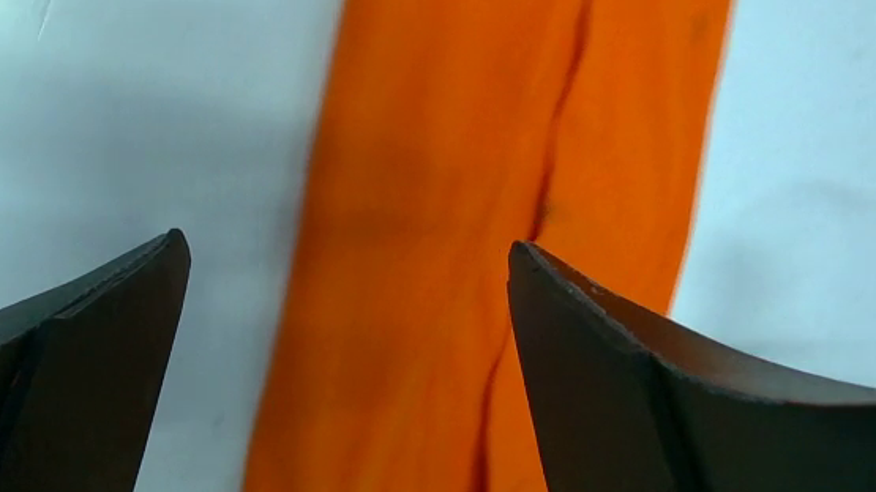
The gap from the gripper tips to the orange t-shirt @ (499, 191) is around 126 mm.
